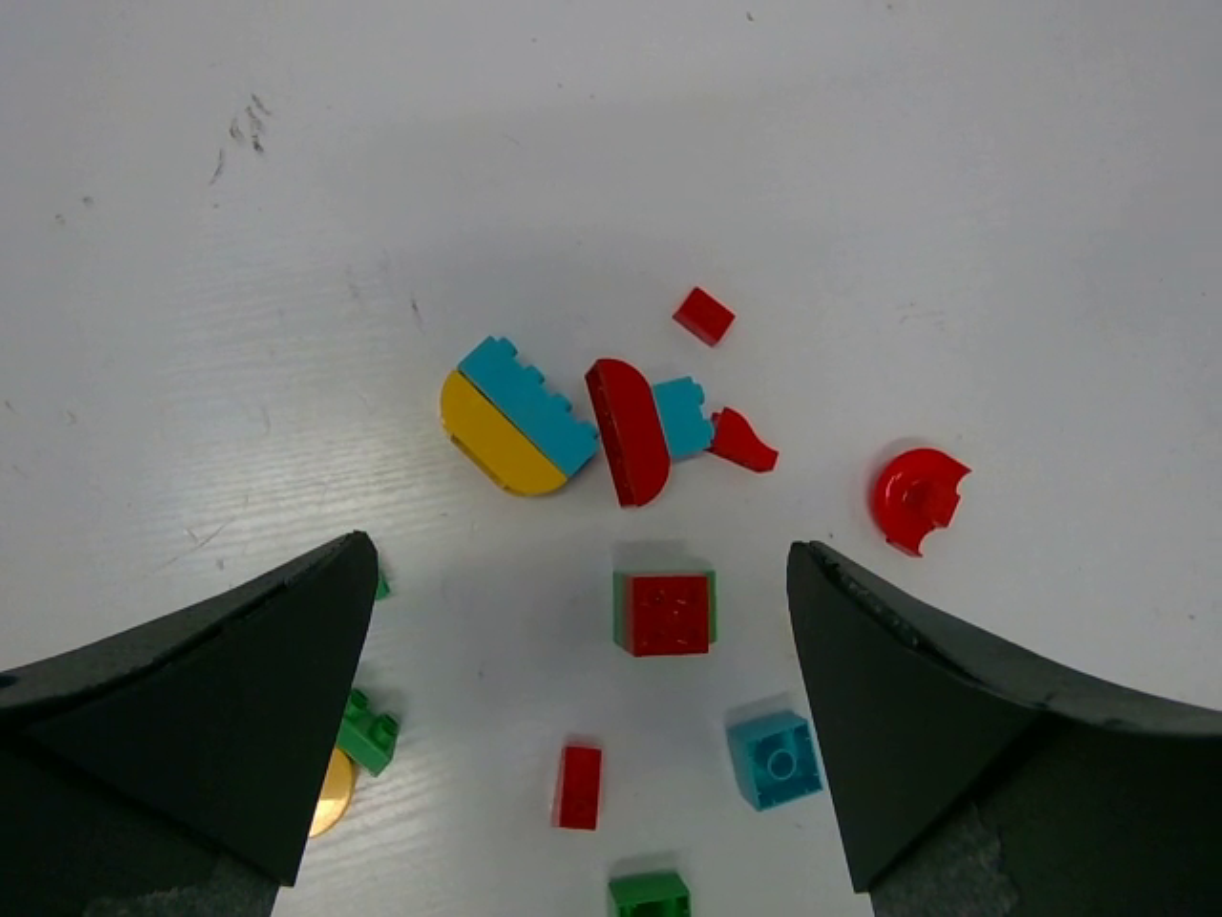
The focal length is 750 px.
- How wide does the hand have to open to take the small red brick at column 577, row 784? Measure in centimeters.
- Around 1.9 cm.
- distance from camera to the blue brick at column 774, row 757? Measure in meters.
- Around 0.327 m.
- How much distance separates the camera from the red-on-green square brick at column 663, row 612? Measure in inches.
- Around 11.9 in.
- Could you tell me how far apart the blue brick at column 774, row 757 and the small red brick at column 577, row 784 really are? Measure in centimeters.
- Around 8.7 cm.
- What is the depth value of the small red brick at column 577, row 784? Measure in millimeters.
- Around 313 mm.
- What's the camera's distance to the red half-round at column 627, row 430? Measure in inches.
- Around 12.3 in.
